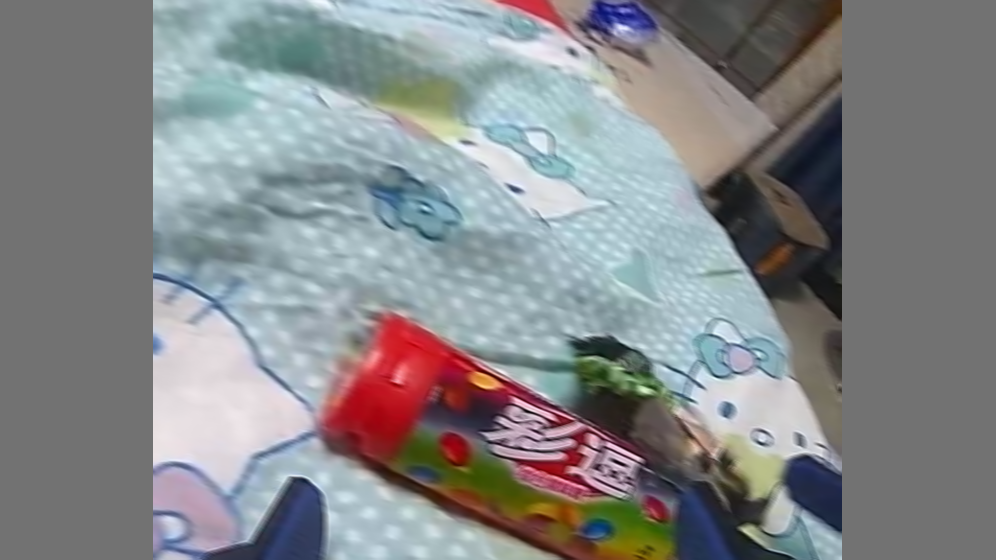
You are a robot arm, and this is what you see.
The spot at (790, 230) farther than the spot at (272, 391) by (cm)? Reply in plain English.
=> Roughly 146.3 cm farther from the camera.
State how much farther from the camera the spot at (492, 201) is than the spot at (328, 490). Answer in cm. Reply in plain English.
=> Depth difference is 6.7 cm.
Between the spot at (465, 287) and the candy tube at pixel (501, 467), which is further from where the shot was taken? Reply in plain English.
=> The spot at (465, 287) is the farther one.
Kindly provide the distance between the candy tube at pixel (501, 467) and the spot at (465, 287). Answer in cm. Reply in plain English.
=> Looks like 6.2 cm.
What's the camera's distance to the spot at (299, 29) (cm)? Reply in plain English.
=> About 21.1 cm from the camera.
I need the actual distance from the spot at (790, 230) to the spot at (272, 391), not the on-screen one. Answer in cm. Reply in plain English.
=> Just about 169.6 cm.
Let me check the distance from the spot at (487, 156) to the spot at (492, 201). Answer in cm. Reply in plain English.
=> Roughly 6.1 cm in a straight line.
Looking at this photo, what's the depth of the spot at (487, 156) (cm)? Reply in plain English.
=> Maybe 25.8 cm.
